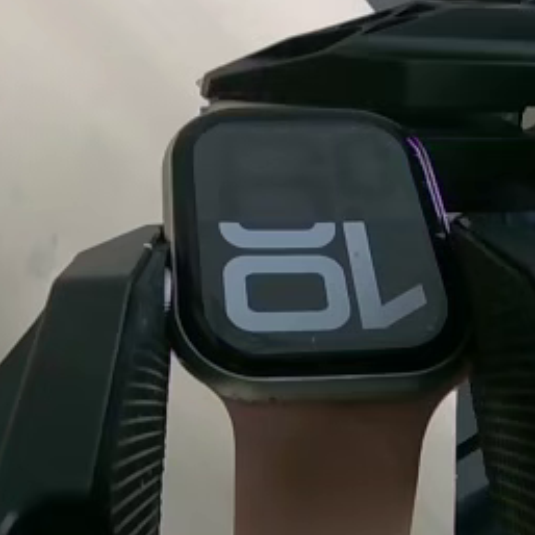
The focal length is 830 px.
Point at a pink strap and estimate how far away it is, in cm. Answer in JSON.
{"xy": [323, 469], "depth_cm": 9.5}
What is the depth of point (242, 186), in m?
0.10
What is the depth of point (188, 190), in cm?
10.3
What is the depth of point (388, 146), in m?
0.11
